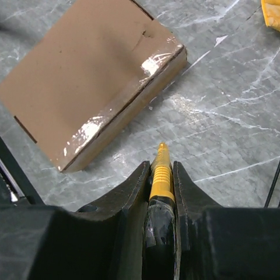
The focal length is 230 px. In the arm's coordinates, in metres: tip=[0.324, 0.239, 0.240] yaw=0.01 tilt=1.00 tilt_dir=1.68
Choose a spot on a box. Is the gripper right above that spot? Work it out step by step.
Box: at (84, 81)
Going straight down, the gripper lands at: (161, 166)
Error right in the picture ≈ -0.150 m
Error up in the picture ≈ 0.126 m
Picture right, in the arm's axes = (cos(yaw), sin(yaw)) = (cos(0.01), sin(0.01)) = (1.000, 0.010)
Picture up, in the arm's axes = (-sin(yaw), cos(yaw)) = (-0.010, 1.000)
Move = error right × picture right + error up × picture up = -0.150 × (1.000, 0.010) + 0.126 × (-0.010, 1.000) = (-0.151, 0.124) m
New position = tip + move = (0.324, 0.239) + (-0.151, 0.124) = (0.173, 0.363) m
Distance to move = √((-0.151)² + 0.124²) = 0.195 m
Lined up (within 0.02 m)? 0.195 ≥ 0.02, so no
